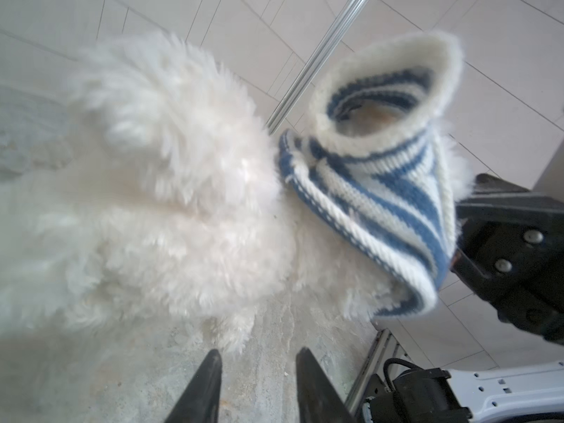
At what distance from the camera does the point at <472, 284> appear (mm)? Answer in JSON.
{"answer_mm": 168}
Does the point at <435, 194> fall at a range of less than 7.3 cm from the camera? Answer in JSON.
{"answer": false}
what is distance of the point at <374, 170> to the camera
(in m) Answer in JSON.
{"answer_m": 0.102}
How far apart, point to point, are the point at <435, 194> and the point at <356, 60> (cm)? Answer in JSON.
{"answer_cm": 6.3}
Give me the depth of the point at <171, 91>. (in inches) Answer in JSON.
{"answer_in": 2.7}
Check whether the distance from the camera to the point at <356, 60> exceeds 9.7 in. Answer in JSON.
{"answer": false}
